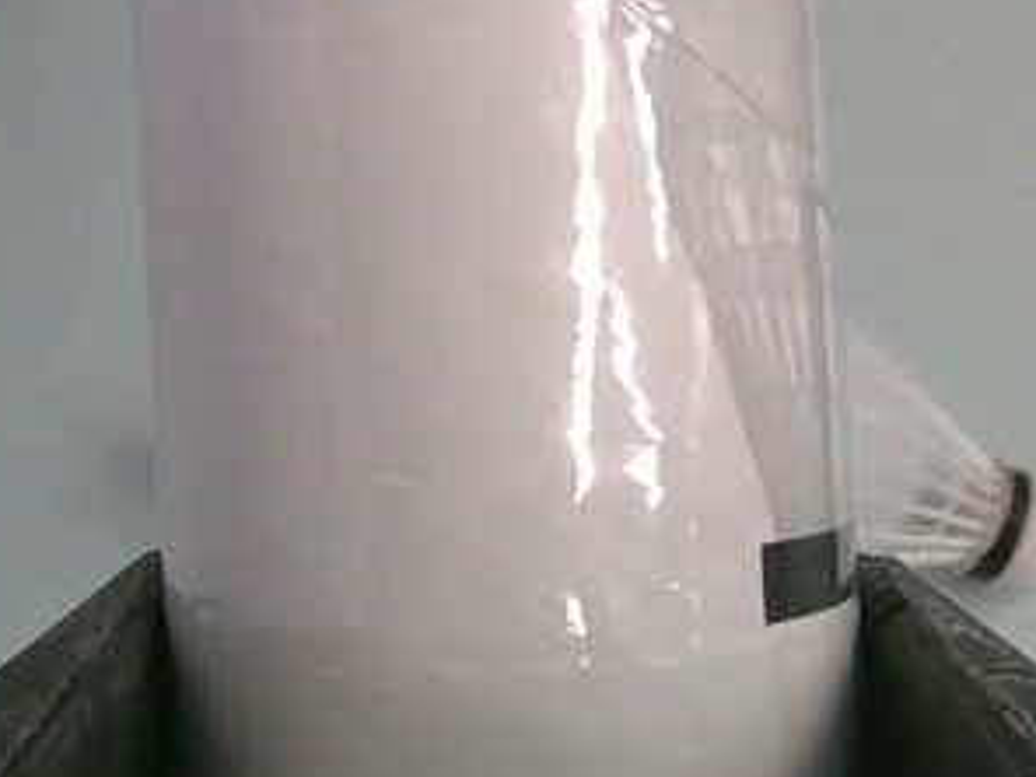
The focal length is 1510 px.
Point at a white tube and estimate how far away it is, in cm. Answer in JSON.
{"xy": [502, 481], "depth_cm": 10.7}
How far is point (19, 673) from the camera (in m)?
0.11
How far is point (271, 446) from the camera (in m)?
0.11
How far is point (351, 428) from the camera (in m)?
0.11
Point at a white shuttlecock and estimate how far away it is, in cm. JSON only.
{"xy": [978, 523], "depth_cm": 32.2}
